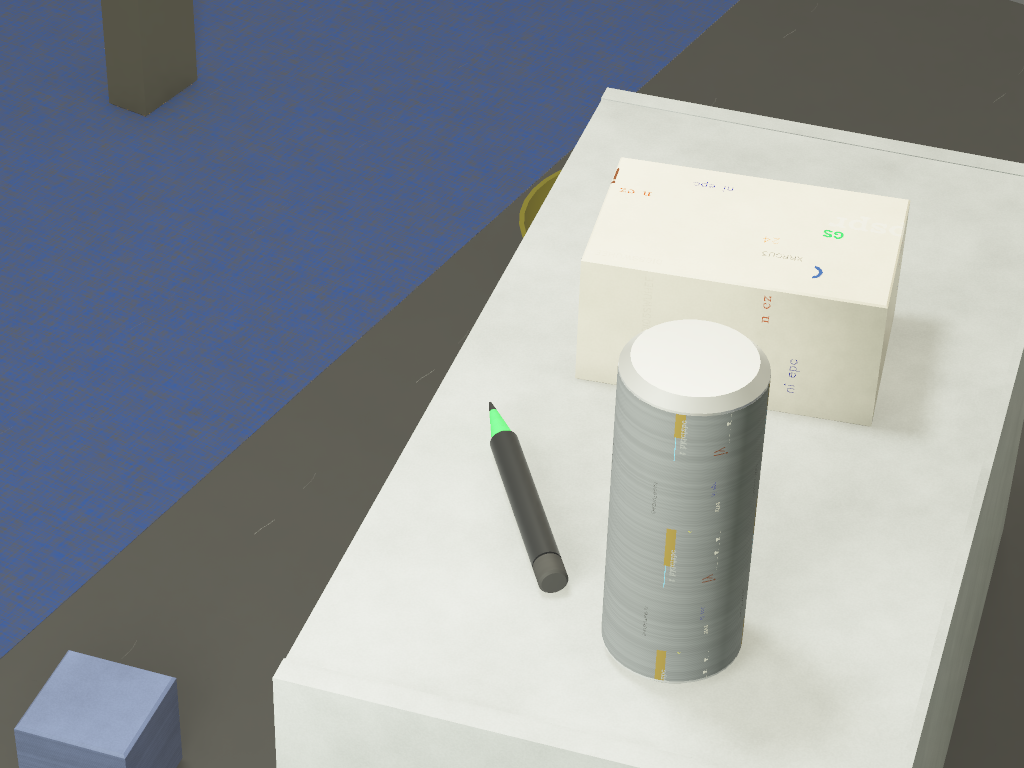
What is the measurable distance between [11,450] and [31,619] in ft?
0.945

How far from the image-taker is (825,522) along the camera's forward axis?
1.020 meters

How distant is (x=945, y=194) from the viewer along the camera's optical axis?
1.214m

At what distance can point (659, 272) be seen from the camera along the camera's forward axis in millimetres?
1048

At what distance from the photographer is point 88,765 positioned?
1.149 meters

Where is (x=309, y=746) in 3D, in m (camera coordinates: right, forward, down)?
(-0.076, 0.956, 0.136)

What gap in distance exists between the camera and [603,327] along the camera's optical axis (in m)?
1.071

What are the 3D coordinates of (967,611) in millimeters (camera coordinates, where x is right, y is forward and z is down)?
(199, 1115, 100)

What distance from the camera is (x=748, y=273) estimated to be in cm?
104.8

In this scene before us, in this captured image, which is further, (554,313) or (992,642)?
(992,642)

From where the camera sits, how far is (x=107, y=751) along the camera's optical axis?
114.0 cm

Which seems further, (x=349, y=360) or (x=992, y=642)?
(x=349, y=360)

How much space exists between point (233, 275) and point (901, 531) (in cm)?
223.1

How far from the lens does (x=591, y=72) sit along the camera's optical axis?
3.600 m

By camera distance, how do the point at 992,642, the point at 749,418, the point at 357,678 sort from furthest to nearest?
the point at 992,642
the point at 357,678
the point at 749,418

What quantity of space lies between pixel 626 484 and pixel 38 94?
2744 mm

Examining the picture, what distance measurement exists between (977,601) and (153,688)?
0.390 metres
